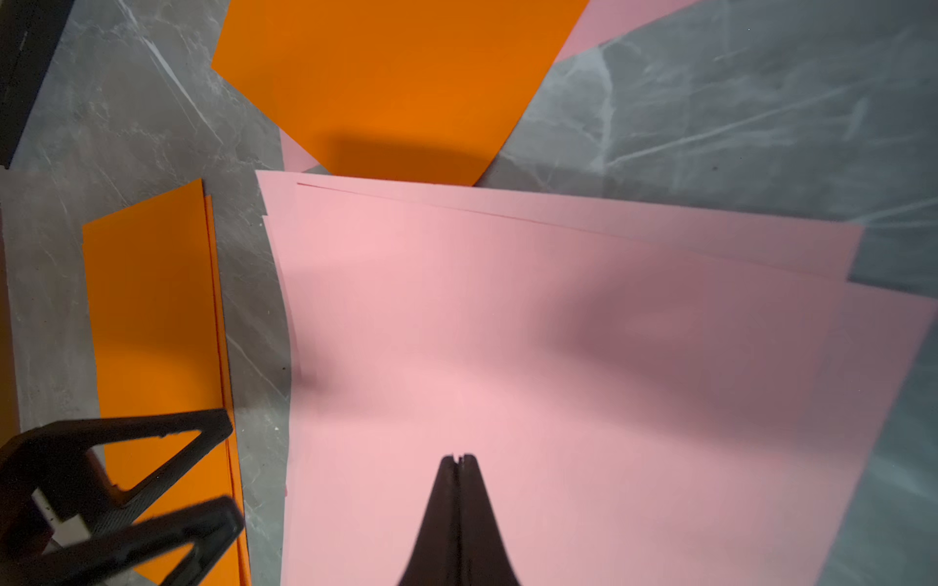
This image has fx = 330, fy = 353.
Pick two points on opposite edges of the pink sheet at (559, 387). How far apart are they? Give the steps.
Physical size ≈ 23.1 cm
Opposite edges: (296, 387), (807, 388)
Apparent size = √((807 - 296)² + (388 - 387)²) = 511 px
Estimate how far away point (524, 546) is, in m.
0.144
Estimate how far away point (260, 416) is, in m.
0.219
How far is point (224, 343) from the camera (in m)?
0.232
